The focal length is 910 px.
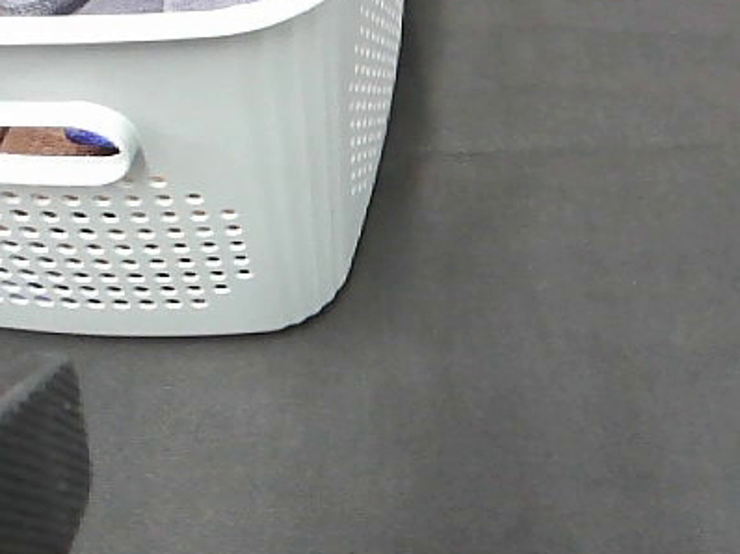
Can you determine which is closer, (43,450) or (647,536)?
(43,450)

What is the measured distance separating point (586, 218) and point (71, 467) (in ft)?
1.17

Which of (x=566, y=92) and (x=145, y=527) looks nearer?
(x=145, y=527)

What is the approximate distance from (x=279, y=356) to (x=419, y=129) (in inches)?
5.77

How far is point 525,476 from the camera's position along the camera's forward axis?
37.6cm

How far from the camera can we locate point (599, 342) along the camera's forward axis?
0.41 meters

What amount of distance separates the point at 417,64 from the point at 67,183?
0.25 meters

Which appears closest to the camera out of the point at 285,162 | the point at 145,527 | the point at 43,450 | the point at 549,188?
the point at 43,450

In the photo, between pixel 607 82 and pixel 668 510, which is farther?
pixel 607 82

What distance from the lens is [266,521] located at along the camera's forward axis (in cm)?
37.2

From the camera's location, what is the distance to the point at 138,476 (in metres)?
0.38

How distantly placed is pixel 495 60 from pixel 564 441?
225mm

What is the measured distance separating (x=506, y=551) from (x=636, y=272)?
5.61 inches

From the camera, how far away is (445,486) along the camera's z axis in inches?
14.79

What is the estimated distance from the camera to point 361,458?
38.3cm

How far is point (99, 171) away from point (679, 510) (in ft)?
0.82

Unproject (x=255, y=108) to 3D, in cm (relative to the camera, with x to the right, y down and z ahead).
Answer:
(-3.5, -5.2, 28.1)

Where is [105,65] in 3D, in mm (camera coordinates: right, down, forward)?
(-74, -59, 259)

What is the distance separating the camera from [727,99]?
1.581ft

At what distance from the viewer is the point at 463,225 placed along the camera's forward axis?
44.5 cm

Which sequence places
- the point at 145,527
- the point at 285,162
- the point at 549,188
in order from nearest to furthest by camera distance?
1. the point at 285,162
2. the point at 145,527
3. the point at 549,188

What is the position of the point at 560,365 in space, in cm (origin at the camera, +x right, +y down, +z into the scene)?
(8.3, 3.8, 40.2)

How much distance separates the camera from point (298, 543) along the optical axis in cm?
36.6
